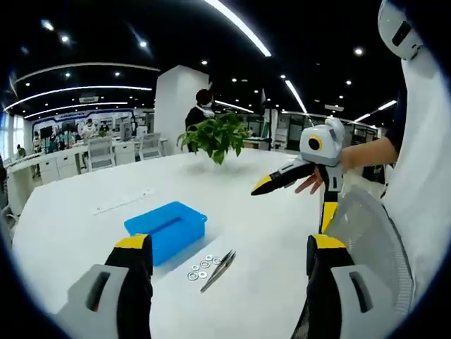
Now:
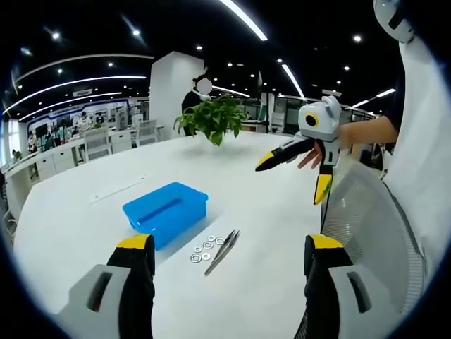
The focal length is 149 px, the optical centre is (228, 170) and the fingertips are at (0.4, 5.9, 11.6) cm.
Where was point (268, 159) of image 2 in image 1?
[265, 183]
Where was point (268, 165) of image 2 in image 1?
[265, 189]
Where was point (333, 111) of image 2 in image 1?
[337, 135]
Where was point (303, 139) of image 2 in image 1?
[303, 163]
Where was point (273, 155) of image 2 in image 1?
[271, 179]
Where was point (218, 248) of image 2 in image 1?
[214, 267]
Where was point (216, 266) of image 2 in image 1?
[212, 284]
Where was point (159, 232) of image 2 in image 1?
[159, 249]
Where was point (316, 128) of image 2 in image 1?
[319, 152]
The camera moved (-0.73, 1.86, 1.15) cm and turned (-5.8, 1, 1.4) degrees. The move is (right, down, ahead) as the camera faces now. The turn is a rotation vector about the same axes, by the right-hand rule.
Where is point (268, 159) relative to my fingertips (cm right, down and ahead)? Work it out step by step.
In image 1: (265, 183)
Lens distortion: small
Without the rotation = (265, 183) rotated by (5.8, -1, -1.4) degrees = (262, 167)
Parallax in y = 167 - 159 = 8 px, too small to triangulate
Depth by eye ≈ 28.7 cm
Right of the camera ≈ 7.8 cm
Down from the camera ≈ -2.0 cm
Offset = (right, down, depth) - fingertips = (7.8, -2.0, 28.7) - (0.4, 5.9, 11.6) = (7.4, -7.9, 17.1) cm
Is that point where the fingertips would close? no
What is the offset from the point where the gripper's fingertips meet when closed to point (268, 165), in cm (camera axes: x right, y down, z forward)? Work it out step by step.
In image 1: (265, 189)
Lens distortion: small
Without the rotation = (265, 189) rotated by (5.8, -1, -1.4) degrees = (262, 173)
Parallax in y = 173 - 165 = 8 px, too small to triangulate
Depth by eye ≈ 28.8 cm
Right of the camera = (x - centre x) · depth / focal length = (268 - 228) · 28.8 / 149 = 7.7 cm
Down from the camera = (y - centre y) · depth / focal length = (165 - 170) · 28.8 / 149 = -1.0 cm
Offset = (right, down, depth) - fingertips = (7.7, -1.0, 28.8) - (0.4, 5.9, 11.6) = (7.3, -6.9, 17.2) cm
Is that point where the fingertips would close? no
